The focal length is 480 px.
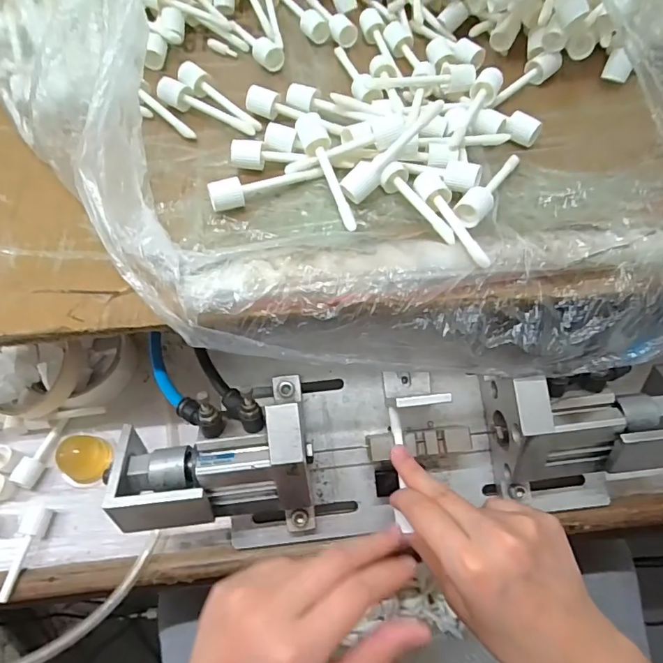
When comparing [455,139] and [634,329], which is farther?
[455,139]

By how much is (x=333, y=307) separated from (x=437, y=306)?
5.8 centimetres

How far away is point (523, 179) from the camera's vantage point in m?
0.332

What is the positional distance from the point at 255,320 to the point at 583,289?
19.1cm

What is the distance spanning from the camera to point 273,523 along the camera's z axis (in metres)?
0.350

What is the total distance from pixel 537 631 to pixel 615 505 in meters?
0.167

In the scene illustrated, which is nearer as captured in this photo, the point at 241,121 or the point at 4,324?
the point at 4,324

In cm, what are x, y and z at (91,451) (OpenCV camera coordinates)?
(-18.9, 9.4, 37.7)

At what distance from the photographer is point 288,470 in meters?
0.295

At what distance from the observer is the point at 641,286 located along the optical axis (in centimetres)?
27.0

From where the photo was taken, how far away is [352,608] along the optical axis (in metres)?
0.224

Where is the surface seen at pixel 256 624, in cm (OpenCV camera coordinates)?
(-3.3, 13.0, 21.2)

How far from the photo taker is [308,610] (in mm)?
219

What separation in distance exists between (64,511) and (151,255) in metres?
0.234

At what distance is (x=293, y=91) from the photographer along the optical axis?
0.348 meters

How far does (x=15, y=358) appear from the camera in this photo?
38.4cm

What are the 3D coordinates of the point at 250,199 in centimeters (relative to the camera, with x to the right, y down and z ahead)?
(-5.5, -8.9, 32.2)

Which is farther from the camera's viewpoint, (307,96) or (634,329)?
(307,96)

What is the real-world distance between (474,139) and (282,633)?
0.314 m

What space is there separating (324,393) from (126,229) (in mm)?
178

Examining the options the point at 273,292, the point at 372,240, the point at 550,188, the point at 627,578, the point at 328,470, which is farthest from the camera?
the point at 627,578

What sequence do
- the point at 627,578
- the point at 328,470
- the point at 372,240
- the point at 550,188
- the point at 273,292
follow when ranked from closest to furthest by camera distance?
the point at 273,292 → the point at 372,240 → the point at 550,188 → the point at 328,470 → the point at 627,578

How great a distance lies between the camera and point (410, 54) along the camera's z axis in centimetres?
38.8
